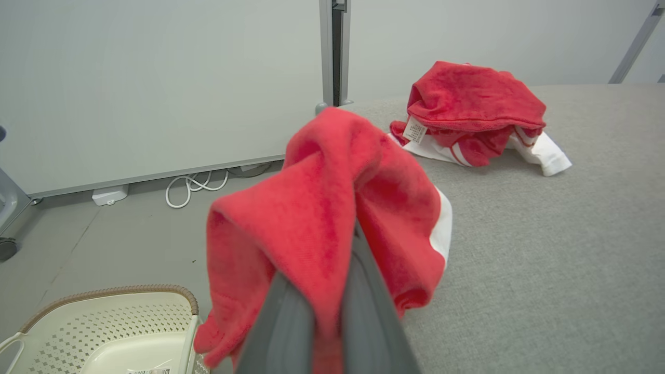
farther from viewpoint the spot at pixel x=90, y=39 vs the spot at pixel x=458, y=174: spot at pixel x=90, y=39
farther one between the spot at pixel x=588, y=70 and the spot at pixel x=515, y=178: spot at pixel x=588, y=70
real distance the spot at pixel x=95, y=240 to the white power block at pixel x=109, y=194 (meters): 0.17
